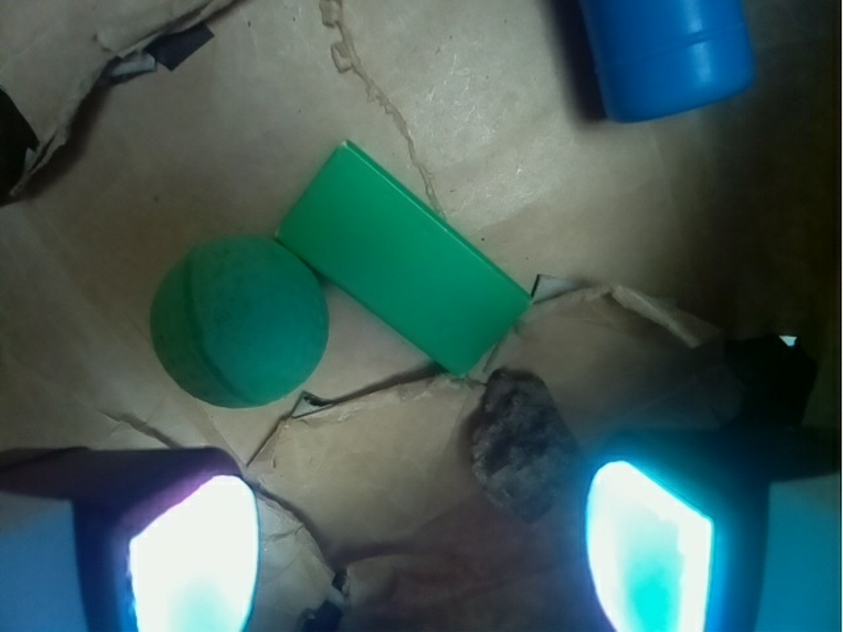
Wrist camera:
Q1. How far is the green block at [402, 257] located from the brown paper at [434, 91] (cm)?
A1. 4.3 centimeters

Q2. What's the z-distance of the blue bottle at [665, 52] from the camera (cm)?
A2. 8.4 centimeters

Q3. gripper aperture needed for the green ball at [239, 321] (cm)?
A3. 3.8 centimeters

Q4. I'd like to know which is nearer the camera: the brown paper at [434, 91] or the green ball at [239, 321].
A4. the green ball

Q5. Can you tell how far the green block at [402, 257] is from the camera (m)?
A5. 0.107 meters

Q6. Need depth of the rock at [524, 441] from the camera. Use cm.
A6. 12.1 centimeters

